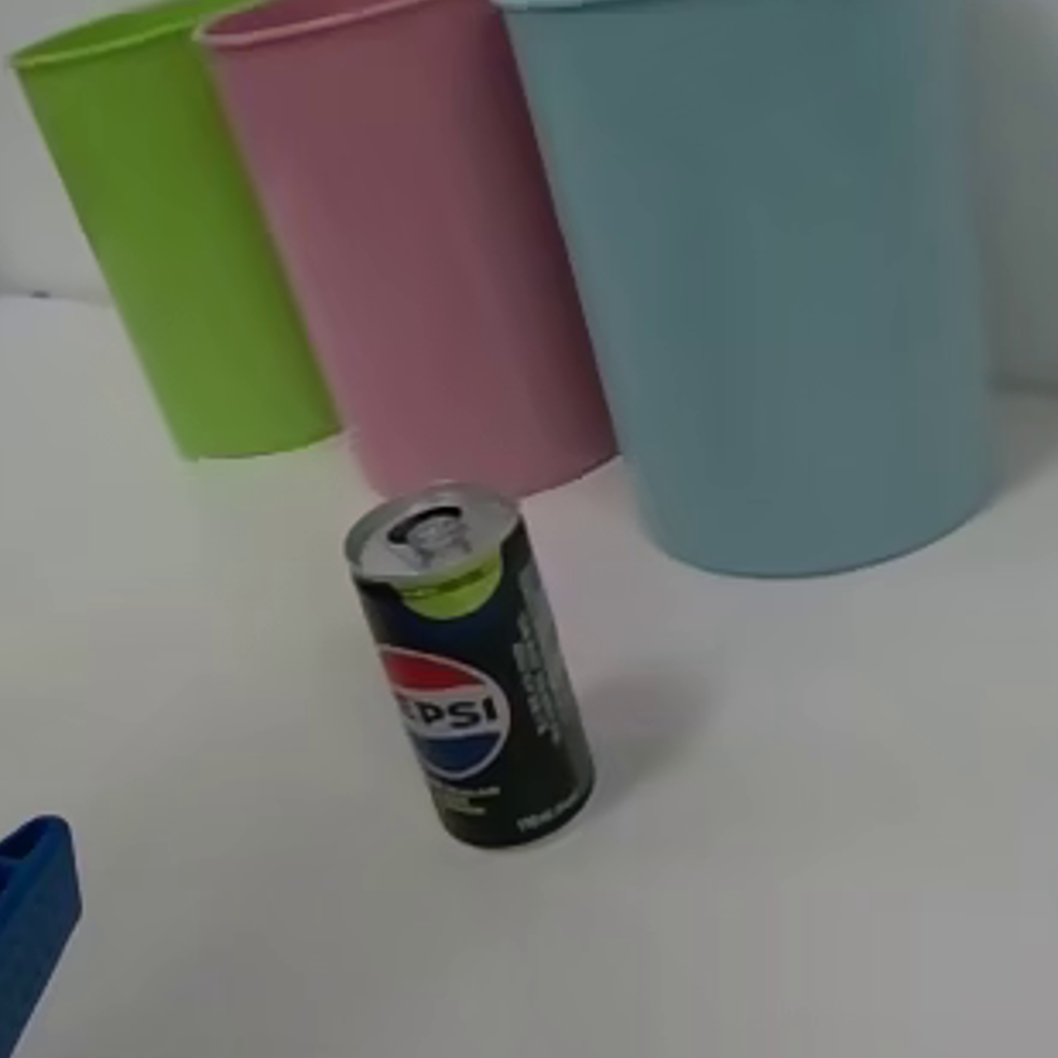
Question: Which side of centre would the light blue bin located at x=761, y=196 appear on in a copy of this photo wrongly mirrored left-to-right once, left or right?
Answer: Left.

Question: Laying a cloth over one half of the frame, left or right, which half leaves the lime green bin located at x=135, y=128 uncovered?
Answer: Right.

